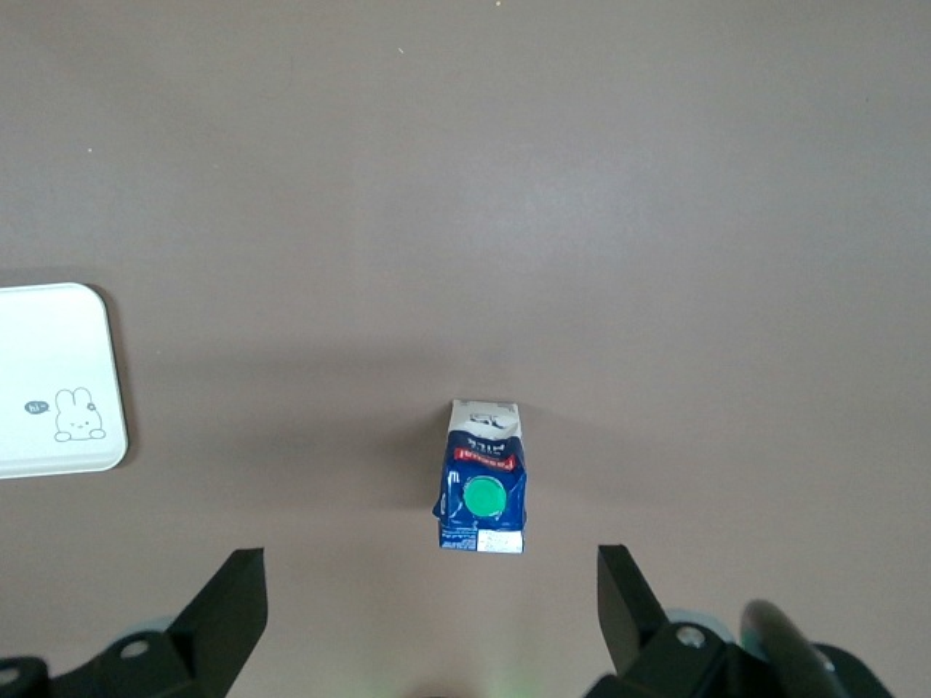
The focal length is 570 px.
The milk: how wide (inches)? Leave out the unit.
2.7
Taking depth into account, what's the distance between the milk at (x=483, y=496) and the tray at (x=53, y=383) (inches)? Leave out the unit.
21.1
